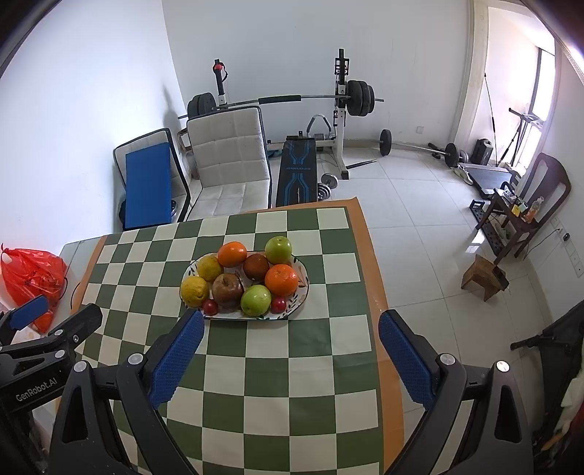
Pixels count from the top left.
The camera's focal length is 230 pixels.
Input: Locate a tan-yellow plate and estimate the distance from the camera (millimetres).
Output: Can't see any tan-yellow plate
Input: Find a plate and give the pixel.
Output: (x=303, y=288)
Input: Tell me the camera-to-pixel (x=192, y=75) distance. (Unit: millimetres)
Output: Around 1471 millimetres
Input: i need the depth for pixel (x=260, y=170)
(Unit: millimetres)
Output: Around 1120 millimetres
